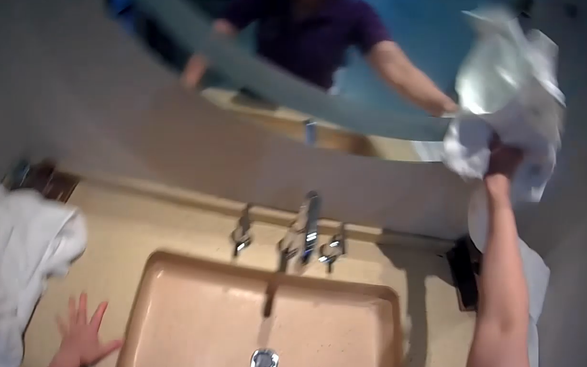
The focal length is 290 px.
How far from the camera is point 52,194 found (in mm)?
531

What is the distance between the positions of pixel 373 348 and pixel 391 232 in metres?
0.294

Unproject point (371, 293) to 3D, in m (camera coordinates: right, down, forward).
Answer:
(0.213, 0.289, 0.725)

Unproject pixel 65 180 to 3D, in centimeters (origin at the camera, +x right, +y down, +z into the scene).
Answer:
(-52.8, -0.7, 53.4)

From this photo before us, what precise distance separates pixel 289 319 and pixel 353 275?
0.595ft

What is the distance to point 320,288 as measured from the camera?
714 mm

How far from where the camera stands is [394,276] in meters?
0.645

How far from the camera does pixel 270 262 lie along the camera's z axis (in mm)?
610

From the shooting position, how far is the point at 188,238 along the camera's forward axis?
587 mm

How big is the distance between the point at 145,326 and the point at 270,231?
0.358 metres

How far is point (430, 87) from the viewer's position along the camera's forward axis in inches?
23.13

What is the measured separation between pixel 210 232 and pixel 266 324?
0.250 meters

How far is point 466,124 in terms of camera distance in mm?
407

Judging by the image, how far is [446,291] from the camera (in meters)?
0.655

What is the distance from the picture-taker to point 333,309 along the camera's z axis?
684 mm

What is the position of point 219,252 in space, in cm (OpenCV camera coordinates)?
(-15.3, 14.4, 59.0)
